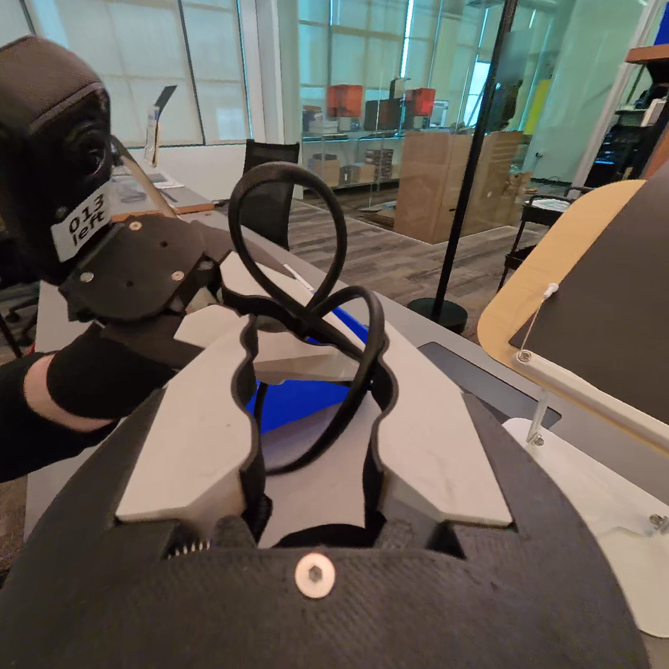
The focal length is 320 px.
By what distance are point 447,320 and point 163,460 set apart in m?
2.08

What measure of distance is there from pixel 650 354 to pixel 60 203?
43.1 cm

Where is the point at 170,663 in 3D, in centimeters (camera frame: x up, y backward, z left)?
(-4.2, -3.7, 2.1)

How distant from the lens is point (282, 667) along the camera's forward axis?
3.8cm

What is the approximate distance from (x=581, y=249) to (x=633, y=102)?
193.38 inches

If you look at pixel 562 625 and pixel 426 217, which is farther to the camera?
pixel 426 217

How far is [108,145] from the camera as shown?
0.437 ft

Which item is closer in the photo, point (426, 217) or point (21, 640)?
point (21, 640)

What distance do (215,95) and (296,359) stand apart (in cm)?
550.0

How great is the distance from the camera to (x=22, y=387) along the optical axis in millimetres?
229

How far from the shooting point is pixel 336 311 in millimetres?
573

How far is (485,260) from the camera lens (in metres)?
3.11

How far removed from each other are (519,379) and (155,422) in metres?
0.64

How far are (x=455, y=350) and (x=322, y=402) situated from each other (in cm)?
31.7

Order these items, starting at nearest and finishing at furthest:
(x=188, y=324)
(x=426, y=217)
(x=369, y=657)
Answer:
(x=369, y=657), (x=188, y=324), (x=426, y=217)

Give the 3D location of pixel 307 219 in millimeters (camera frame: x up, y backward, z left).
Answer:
(1471, -4277, 370)

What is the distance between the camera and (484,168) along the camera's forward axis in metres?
3.38

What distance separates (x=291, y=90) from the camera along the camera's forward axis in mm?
4567

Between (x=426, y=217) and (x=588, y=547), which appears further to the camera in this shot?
(x=426, y=217)

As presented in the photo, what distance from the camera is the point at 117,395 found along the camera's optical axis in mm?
207

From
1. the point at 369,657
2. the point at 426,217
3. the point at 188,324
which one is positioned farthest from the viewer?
the point at 426,217

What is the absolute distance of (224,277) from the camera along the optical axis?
179 millimetres

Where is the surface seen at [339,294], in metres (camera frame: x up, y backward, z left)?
(0.018, -0.146, -0.001)
